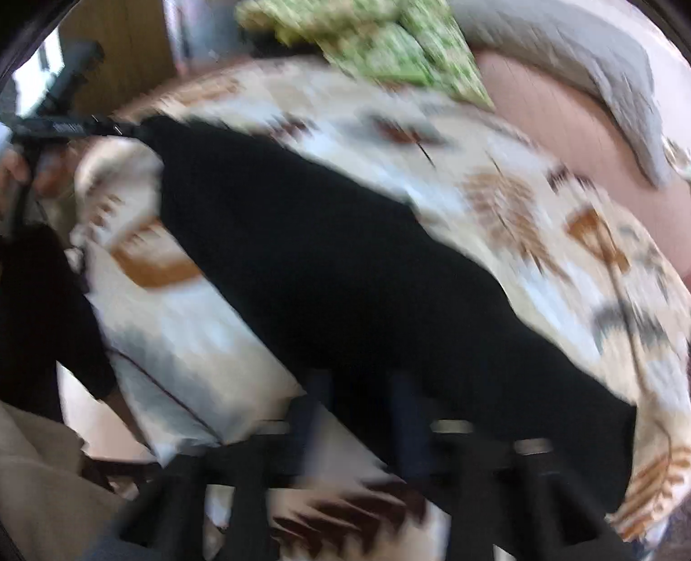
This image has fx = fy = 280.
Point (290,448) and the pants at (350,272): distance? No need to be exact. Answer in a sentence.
The estimated distance from the pants at (350,272) to point (290,448) is 126 millimeters.

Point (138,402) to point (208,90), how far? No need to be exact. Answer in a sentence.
Measured in 3D, the distance from point (138,402) to point (208,90) is 566 millimeters.

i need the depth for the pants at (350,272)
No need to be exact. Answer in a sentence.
The depth of the pants at (350,272) is 180 millimeters.

